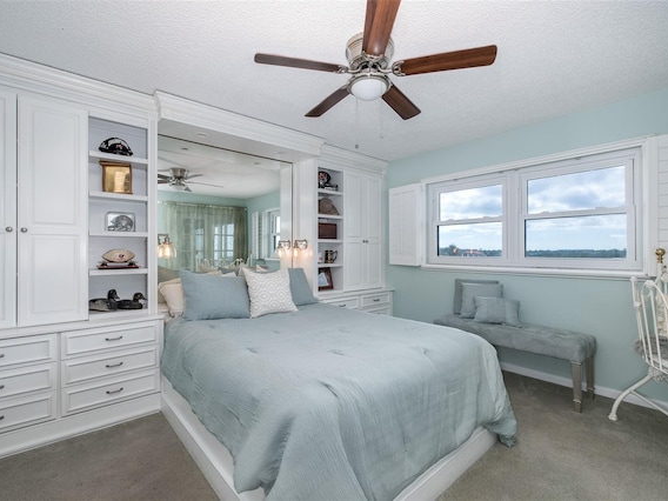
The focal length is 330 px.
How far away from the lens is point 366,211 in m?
4.35

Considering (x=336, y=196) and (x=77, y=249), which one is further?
(x=336, y=196)

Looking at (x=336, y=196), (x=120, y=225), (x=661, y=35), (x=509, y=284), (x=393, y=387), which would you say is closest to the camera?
(x=393, y=387)

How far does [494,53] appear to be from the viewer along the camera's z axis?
154 cm

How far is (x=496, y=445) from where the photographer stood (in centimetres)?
215

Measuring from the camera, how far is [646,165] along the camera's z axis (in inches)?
107

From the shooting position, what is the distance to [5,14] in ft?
5.38

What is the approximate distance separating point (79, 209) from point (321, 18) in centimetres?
202

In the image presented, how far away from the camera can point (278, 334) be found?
2.14m

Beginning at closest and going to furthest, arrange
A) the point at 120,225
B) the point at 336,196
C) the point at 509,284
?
the point at 120,225, the point at 509,284, the point at 336,196

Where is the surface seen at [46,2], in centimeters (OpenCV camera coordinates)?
(-142, -122, 158)

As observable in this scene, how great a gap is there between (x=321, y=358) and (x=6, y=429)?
2.01 metres

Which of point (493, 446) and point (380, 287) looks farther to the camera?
point (380, 287)

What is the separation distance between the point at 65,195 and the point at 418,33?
8.14 ft

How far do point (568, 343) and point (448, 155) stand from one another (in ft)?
7.47

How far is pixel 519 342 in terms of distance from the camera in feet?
9.64

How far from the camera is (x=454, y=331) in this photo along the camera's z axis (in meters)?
2.22

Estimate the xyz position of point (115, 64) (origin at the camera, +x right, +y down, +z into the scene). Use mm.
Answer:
(-1420, -1211, 2102)

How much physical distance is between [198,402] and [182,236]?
171 centimetres

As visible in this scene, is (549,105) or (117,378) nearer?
(117,378)

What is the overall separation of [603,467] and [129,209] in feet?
11.9

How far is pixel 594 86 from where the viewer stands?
8.45 feet

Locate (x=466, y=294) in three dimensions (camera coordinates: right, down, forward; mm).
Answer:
(1348, 453, 3506)
